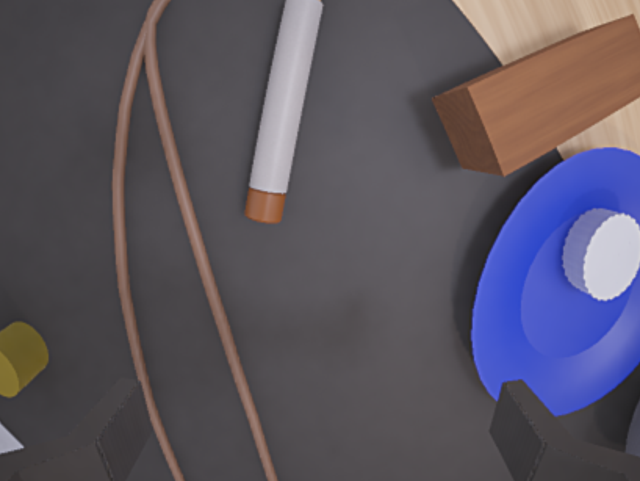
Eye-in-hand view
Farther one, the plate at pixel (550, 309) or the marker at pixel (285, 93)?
The plate

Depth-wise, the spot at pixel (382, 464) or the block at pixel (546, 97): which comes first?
The block at pixel (546, 97)

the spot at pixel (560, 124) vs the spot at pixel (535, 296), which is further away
The spot at pixel (535, 296)

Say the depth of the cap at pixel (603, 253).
17.3 centimetres

